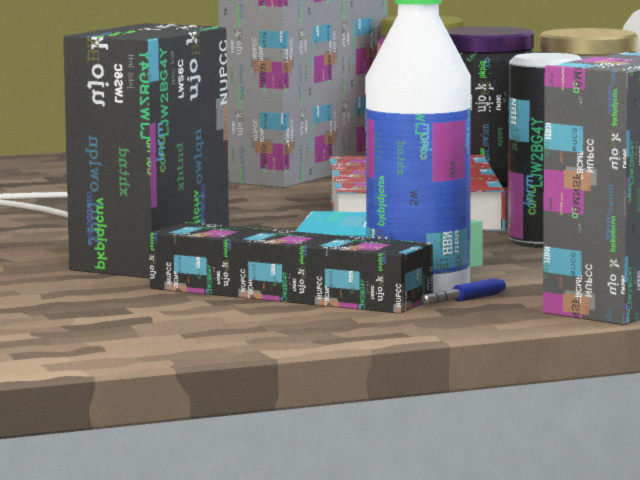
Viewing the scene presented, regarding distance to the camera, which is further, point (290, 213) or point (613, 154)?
point (290, 213)

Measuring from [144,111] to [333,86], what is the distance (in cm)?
46.5

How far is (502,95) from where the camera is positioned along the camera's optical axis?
206.2 centimetres

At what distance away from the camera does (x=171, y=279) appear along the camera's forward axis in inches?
65.68

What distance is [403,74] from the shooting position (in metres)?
1.622

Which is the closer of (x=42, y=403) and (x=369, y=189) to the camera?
(x=42, y=403)

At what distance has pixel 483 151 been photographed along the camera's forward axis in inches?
81.43

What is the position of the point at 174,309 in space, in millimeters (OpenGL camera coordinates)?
(-92, -44, -1613)

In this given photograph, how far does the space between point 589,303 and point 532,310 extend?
46mm

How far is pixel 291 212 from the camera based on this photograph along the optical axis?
6.462 ft

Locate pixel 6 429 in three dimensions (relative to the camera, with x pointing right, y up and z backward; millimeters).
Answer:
(-173, -105, -1415)

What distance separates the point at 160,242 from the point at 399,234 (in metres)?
0.158

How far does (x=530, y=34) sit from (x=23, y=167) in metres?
0.458

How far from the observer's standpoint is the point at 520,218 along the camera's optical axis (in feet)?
5.948

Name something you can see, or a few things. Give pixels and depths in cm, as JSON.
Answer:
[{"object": "plug", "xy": [467, 291], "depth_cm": 162.7}]

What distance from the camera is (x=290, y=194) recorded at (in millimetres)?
2055

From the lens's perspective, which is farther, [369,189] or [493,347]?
[369,189]

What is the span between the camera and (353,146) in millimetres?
2173
